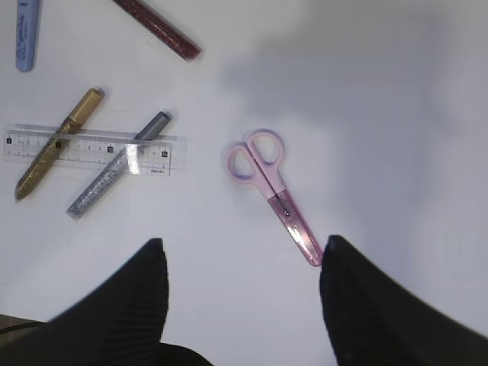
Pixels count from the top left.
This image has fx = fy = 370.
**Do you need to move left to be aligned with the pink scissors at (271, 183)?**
Nope.

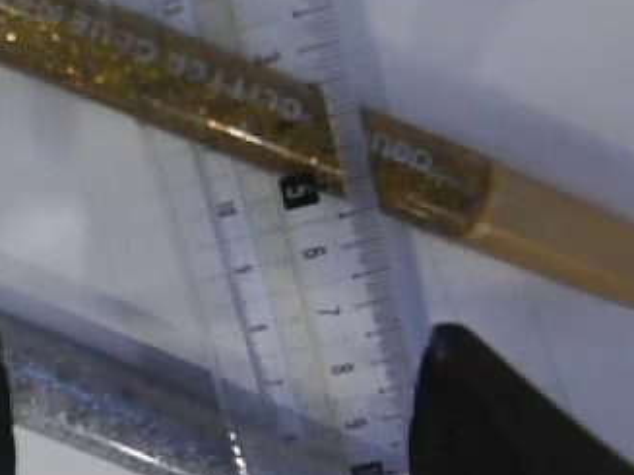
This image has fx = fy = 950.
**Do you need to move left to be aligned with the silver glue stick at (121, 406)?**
Yep.

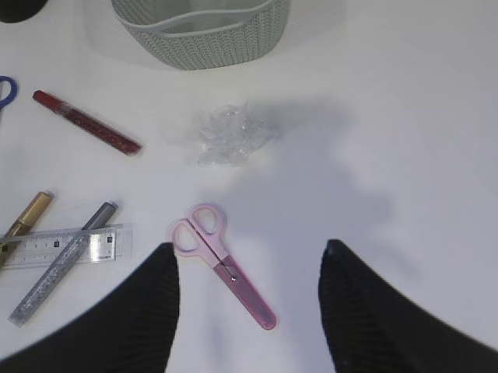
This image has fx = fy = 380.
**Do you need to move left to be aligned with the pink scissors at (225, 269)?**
Yep.

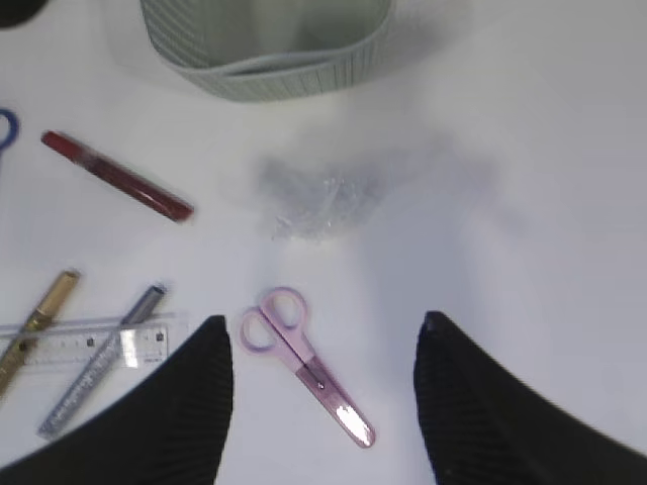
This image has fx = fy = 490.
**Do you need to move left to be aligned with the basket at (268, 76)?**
Yep.

